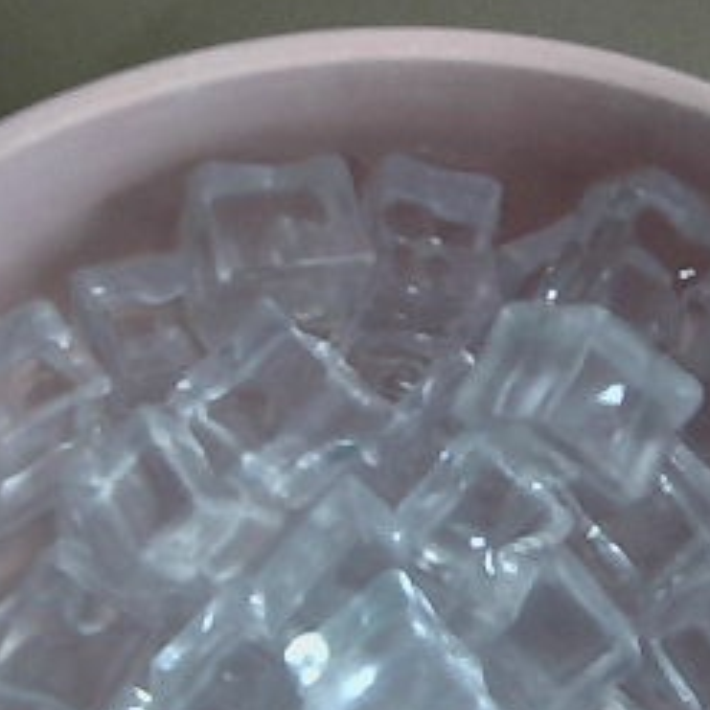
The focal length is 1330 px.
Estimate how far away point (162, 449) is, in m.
0.199
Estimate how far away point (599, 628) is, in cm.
19.3
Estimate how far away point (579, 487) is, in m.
0.185
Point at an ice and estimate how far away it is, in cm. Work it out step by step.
Position in the image: (277, 237)
Edges: (188, 253), (369, 243)
Size in pixels = √((369 - 188)² + (253 - 243)²) = 181 px
Physical size ≈ 2.7 cm
Distance = focal length · physical size / size in pixels = 1330 · 2.7 / 181 = 19.8 cm
